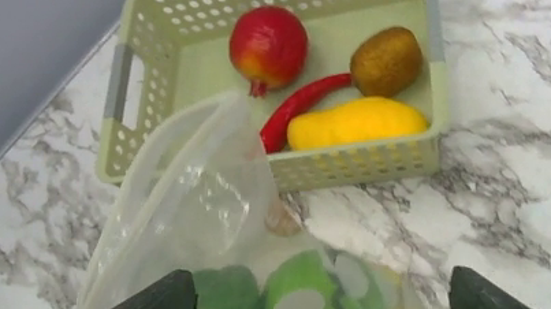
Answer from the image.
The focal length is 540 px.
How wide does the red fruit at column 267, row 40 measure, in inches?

2.8 in.

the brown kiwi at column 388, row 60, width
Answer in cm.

6.3 cm.

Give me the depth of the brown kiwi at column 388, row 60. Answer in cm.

45.9 cm.

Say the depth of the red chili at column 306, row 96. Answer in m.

0.492 m.

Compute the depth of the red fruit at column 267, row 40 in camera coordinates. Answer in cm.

47.3 cm.

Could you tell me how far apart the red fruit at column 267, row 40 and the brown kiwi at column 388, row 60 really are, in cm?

10.9 cm.

